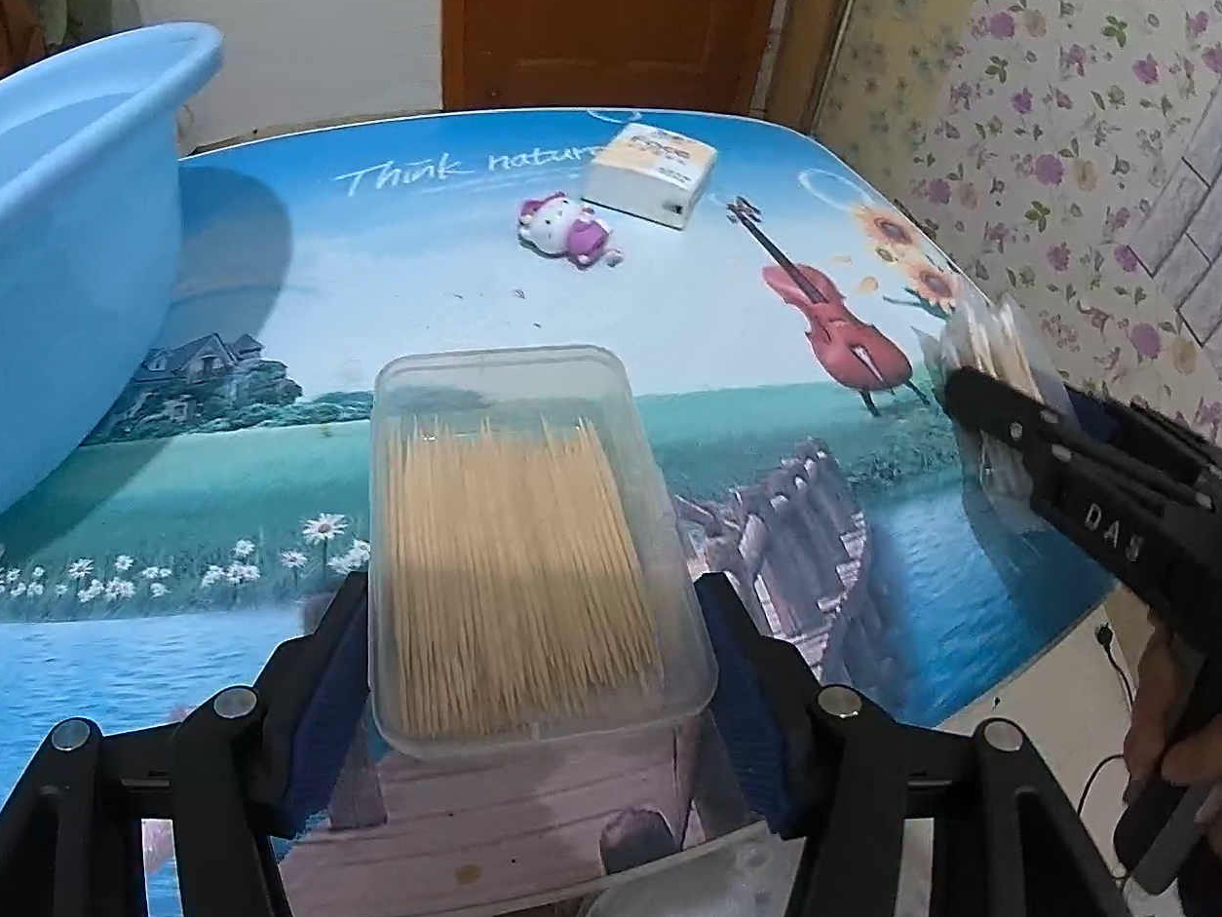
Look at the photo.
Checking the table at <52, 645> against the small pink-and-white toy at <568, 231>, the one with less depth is the table.
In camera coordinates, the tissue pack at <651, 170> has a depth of 234 mm.
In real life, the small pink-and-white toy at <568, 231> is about 37 mm long.
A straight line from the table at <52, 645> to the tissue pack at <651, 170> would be 272 mm long.
